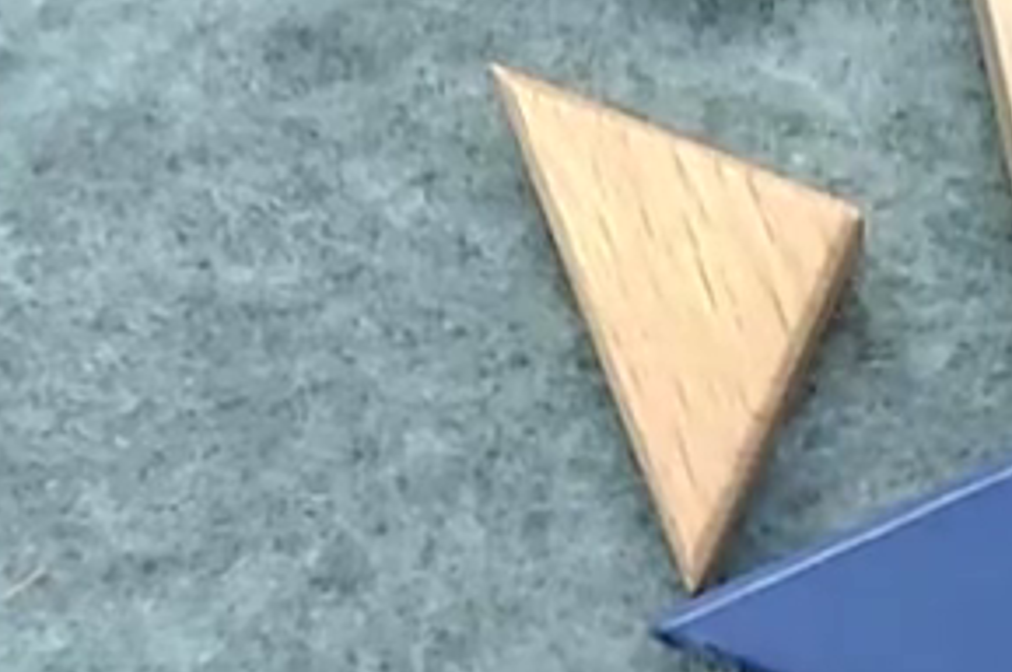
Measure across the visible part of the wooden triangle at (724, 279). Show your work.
Physical span ≈ 2.4 cm
Edge pixels: (588, 331), (859, 228)
Span in pixels = √((859 − 588)² + (331 − 228)²) = 290 px
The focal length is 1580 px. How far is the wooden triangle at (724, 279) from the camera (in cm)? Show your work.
Depth = focal length × physical span / span in pixels = 1580 × 2.4 / 290 = 13.1 cm
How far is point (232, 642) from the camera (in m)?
0.141
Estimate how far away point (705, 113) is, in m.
0.141
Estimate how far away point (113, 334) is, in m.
0.144
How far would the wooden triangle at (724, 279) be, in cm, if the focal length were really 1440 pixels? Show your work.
Depth = focal length × physical span / span in pixels = 1440 × 2.4 / 290 = 11.9 cm
